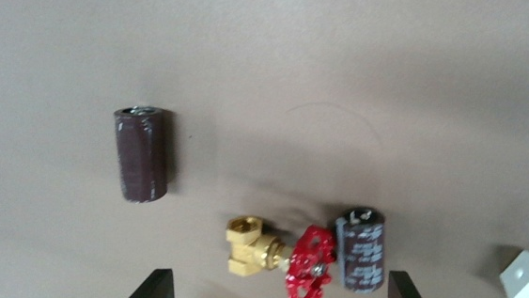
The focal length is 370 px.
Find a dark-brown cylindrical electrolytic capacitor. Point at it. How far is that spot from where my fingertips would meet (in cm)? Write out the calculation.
Where the fingertips would meet: at (280, 290), depth ≈ 16.4 cm
Dark-brown cylindrical electrolytic capacitor: at (138, 124), depth ≈ 23.6 cm
Forward = object depth − fingertip depth = 23.6 − 16.4 = 7.2 cm
Right of the fingertips ≈ -9.7 cm
Down from the fingertips ≈ -8.0 cm
Distance = √(forward² + right² + down²) = √(7.2² + (-9.7)² + (-8.0)²) = 14.5 cm
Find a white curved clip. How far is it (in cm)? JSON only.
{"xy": [522, 277], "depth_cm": 21.0}
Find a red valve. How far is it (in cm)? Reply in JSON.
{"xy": [312, 256], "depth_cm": 21.6}
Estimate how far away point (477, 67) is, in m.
0.202
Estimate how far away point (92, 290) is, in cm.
32.5
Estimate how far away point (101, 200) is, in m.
0.292
